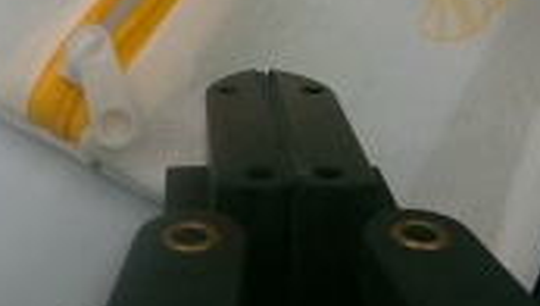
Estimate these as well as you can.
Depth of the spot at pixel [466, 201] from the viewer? 127 mm.
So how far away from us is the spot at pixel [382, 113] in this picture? 136 mm.
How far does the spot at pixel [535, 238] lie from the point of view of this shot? 124 mm.
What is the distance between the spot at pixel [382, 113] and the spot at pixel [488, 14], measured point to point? 36 mm.
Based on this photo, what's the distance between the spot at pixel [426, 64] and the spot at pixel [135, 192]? 65 mm.
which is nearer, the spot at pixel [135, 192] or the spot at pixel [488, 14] The spot at pixel [135, 192].
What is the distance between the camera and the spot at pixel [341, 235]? 69 mm.
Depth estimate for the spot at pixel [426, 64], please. 142 mm.
